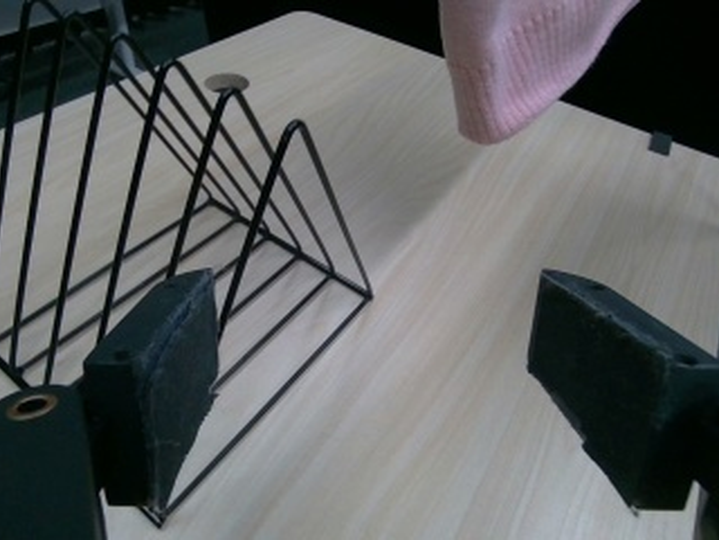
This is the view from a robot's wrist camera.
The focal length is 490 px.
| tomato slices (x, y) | not in this picture |
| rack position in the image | (160,212) |
